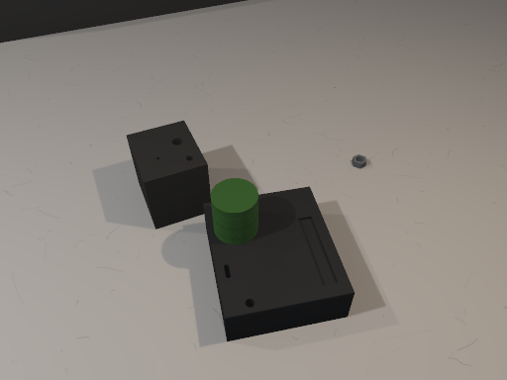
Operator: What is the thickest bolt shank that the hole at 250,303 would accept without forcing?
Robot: Around 0.3 inches.
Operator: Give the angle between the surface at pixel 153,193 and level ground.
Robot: Around 90 deg.
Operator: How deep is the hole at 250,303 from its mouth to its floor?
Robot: Around 0.4 inches.
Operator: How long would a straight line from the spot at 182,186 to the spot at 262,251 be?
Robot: Around 4.5 inches.
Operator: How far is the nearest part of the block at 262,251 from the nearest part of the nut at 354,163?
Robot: Around 4.0 inches.
